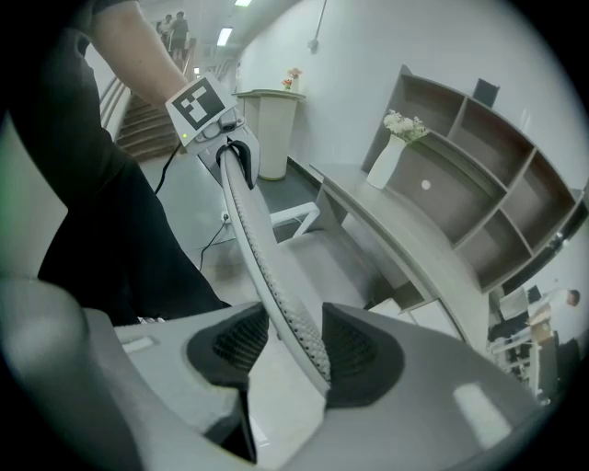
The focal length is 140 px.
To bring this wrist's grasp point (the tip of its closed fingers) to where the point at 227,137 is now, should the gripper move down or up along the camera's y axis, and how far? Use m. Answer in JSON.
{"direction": "up", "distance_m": 0.214}

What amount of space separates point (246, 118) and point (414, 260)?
1927mm

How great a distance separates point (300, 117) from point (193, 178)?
4.163 ft

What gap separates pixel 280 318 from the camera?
0.287 feet

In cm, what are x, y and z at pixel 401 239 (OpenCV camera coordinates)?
(32.5, 1.3, 36.4)

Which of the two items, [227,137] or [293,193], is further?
[293,193]

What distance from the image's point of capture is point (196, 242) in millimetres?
751

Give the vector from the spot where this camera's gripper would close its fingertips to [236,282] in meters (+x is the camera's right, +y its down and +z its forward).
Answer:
(-0.384, 0.260, 0.739)

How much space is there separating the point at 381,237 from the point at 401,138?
41.0 cm

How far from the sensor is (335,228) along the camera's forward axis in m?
0.966

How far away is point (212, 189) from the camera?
1.088 meters

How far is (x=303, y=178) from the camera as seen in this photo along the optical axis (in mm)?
1430

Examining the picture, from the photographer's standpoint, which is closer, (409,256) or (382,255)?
(409,256)

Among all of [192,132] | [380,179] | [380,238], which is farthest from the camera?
[380,179]

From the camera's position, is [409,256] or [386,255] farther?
[386,255]

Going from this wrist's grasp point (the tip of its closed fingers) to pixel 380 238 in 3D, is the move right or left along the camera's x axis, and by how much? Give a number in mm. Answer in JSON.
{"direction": "right", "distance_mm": 307}

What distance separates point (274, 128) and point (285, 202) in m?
0.632

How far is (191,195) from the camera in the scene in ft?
3.321

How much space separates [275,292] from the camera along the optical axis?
94mm

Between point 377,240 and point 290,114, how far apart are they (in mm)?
1145

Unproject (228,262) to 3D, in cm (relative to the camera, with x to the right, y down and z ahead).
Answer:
(-45.7, 18.7, 88.6)

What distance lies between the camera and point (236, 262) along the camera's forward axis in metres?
0.915

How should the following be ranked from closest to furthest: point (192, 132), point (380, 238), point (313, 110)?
point (192, 132)
point (380, 238)
point (313, 110)

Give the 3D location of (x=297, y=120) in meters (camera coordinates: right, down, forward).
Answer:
(0.024, -1.230, 1.242)

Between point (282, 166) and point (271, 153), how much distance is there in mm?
183

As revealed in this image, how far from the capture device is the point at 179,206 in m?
0.911

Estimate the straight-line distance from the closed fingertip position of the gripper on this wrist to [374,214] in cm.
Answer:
42.5
